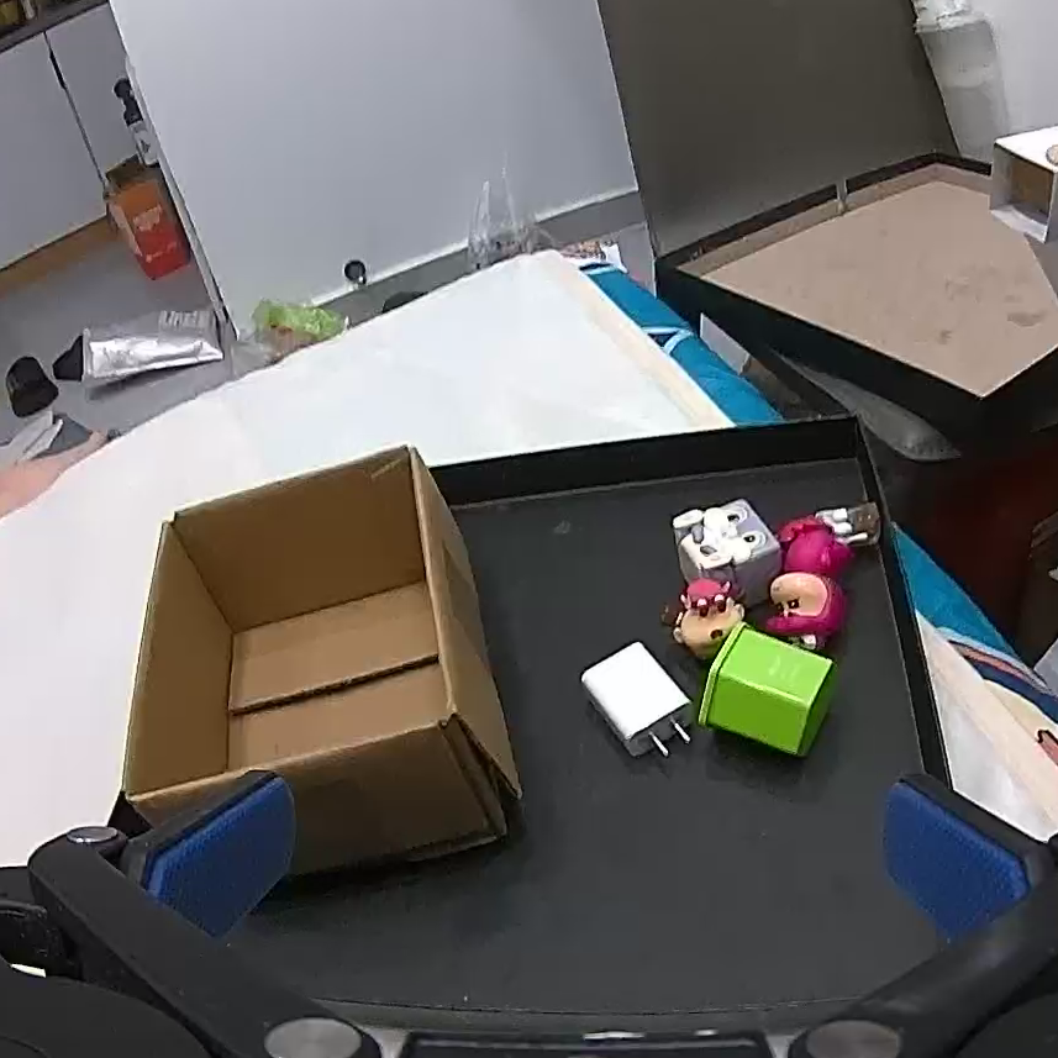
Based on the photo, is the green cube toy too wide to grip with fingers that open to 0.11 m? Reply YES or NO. NO
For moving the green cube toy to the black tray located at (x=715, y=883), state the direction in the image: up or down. down
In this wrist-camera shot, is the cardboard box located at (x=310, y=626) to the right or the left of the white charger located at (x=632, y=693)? left
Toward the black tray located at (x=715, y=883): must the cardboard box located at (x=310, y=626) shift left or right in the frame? right
